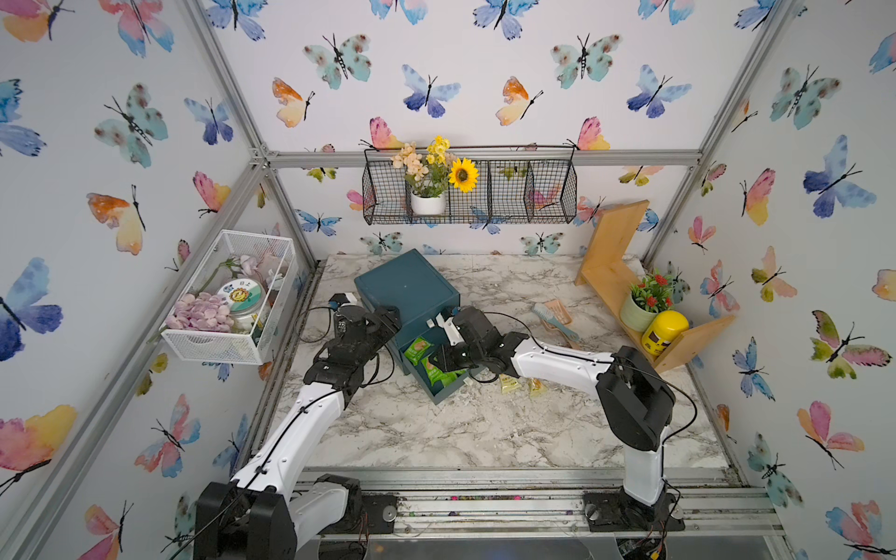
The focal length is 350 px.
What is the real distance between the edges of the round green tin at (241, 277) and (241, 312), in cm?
7.5
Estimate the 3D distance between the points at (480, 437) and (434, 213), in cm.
58.8
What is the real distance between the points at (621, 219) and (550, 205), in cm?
23.1
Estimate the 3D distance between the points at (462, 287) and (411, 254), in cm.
27.4
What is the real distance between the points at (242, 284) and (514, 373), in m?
0.550
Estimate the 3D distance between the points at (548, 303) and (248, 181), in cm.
88.2
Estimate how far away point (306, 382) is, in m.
0.562
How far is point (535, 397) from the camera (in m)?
0.923
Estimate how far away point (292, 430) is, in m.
0.483
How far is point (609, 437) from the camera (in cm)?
86.3
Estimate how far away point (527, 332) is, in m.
1.048
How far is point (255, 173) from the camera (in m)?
0.895
